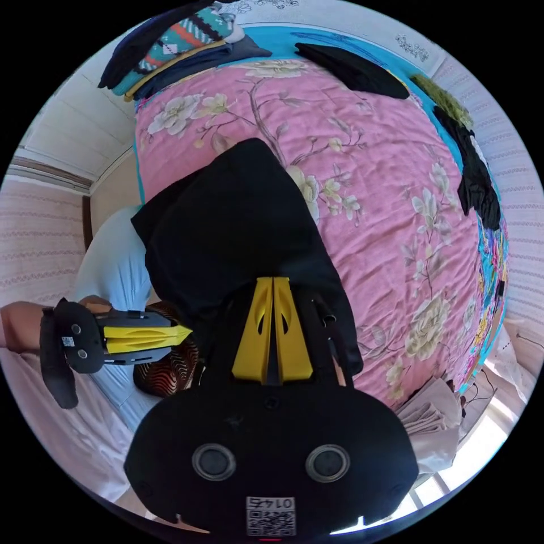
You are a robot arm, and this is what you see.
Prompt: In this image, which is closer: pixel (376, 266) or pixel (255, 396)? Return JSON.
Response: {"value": "pixel (255, 396)"}

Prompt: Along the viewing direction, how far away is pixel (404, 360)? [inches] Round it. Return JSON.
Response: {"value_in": 11}

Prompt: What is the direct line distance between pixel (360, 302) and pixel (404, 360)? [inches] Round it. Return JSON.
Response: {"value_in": 9}

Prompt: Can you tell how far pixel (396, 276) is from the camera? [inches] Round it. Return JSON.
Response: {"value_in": 10}

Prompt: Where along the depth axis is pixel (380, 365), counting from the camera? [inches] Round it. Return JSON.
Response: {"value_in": 11}

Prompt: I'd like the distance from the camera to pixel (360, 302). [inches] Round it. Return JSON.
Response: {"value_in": 10}

